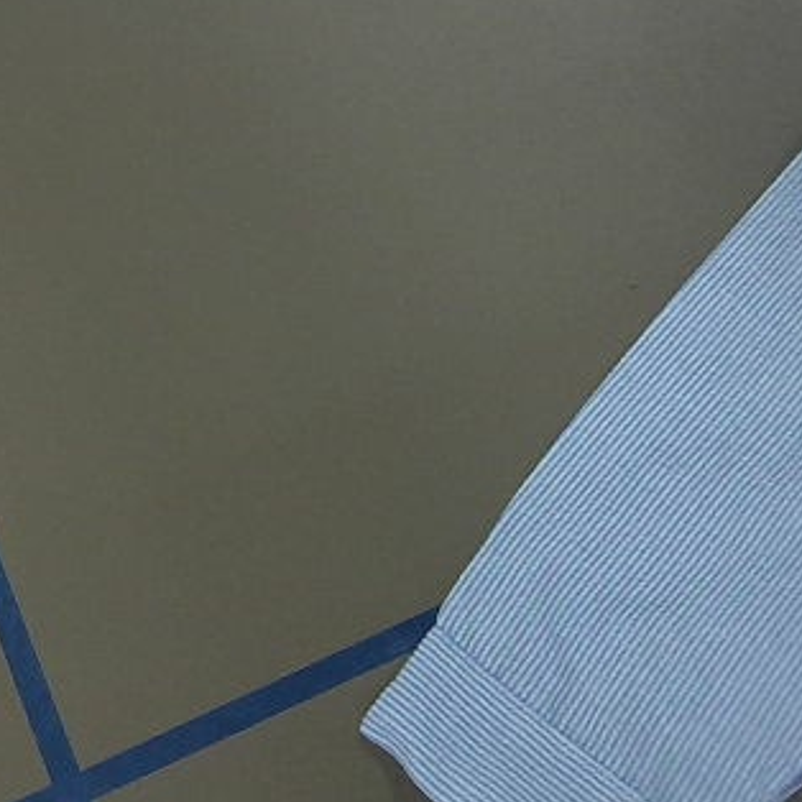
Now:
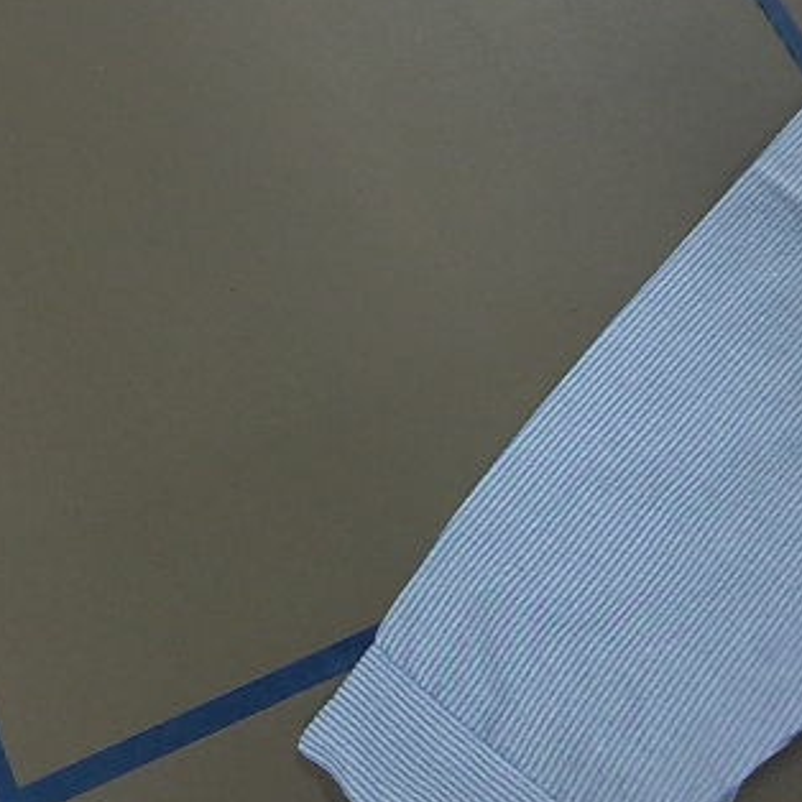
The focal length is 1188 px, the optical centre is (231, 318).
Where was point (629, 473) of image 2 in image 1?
[694, 450]
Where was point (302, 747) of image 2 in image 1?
[365, 728]
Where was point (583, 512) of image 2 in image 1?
[647, 490]
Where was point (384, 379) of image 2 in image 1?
[441, 357]
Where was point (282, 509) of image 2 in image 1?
[340, 490]
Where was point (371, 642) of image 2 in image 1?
[433, 623]
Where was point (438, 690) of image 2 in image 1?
[501, 671]
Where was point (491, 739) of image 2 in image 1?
[557, 720]
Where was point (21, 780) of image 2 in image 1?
[83, 762]
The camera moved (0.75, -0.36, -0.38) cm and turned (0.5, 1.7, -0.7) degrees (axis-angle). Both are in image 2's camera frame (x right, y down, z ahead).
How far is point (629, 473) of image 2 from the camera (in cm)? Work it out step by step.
Same point in image 1: (694, 450)
Lens distortion: small
Without the rotation = (694, 450) rotated by (-0.5, -1.7, 0.7) degrees = (653, 464)
Disparity in x = 653 - 629 = 24 px
Pixels from centre = 653 - 231 = 422 px
Depth = (focal length * move right - pixels from centre * move ahead) / disparity = (1188 * 0.75 - 422 * (-0.38)) / 24 = (891 - (-160.36)) / 24 = 1051.36 / 24 = 43.8 cm
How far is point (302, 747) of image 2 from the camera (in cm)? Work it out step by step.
Same point in image 1: (365, 728)
Lens distortion: small
Without the rotation = (365, 728) rotated by (-0.5, -1.7, 0.7) degrees = (325, 740)
Disparity in x = 325 - 302 = 23 px
Pixels from centre = 325 - 231 = 94 px
Depth = (focal length * move right - pixels from centre * move ahead) / disparity = (1188 * 0.75 - 94 * (-0.38)) / 23 = (891 - (-35.72)) / 23 = 926.72 / 23 = 40.3 cm
